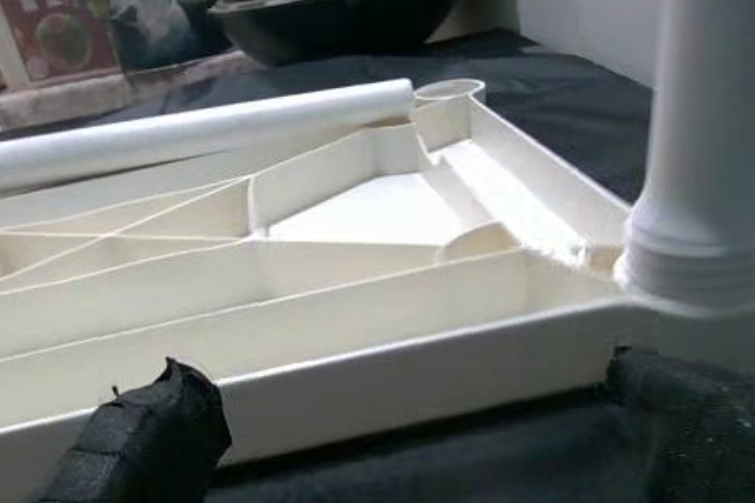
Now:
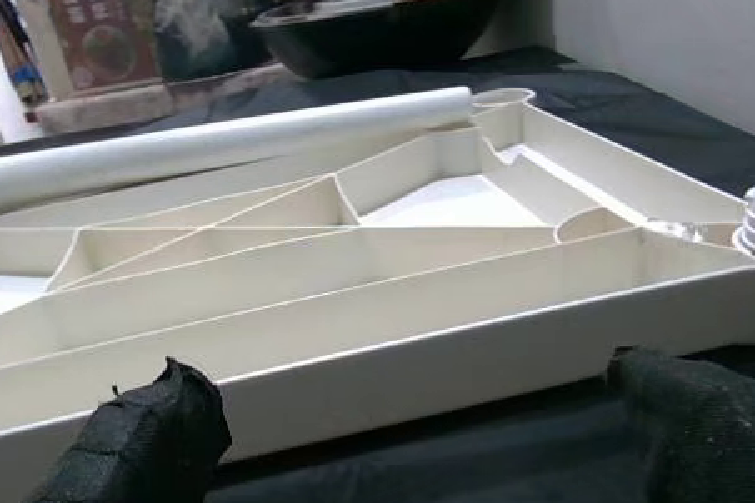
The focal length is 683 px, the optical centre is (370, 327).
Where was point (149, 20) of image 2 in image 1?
[104, 7]
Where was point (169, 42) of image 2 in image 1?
[126, 30]
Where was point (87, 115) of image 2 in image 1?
[43, 107]
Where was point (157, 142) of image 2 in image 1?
[83, 138]
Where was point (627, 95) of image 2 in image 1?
[588, 80]
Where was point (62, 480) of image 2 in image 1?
on the gripper
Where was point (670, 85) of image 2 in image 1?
[633, 69]
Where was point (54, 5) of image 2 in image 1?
out of view
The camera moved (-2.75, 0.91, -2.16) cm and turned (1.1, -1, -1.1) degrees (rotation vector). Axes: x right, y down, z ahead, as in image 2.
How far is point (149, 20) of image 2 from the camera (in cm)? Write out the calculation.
In image 1: (104, 7)
Lens distortion: small
Without the rotation = (104, 7) rotated by (-1.1, 1, 1.1) degrees = (126, 20)
Shift in x = 126 − 149 = -23 px
Pixels from centre = 126 − 370 = -244 px
Depth = (focal length × move right − pixels from centre × move ahead) ÷ shift = (683 × (-2.75) − (-244) × (-2.16)) ÷ (-23) = (-1878.25 − 527.04) ÷ (-23) = -2405.29 ÷ (-23) = 104.6 cm
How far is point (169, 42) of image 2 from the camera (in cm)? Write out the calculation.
In image 1: (126, 30)
Lens distortion: small
Without the rotation = (126, 30) rotated by (-1.1, 1, 1.1) degrees = (147, 43)
Shift in x = 147 − 169 = -22 px
Pixels from centre = 147 − 370 = -223 px
Depth = (focal length × move right − pixels from centre × move ahead) ÷ shift = (683 × (-2.75) − (-223) × (-2.16)) ÷ (-22) = (-1878.25 − 481.68) ÷ (-22) = -2359.93 ÷ (-22) = 107.3 cm
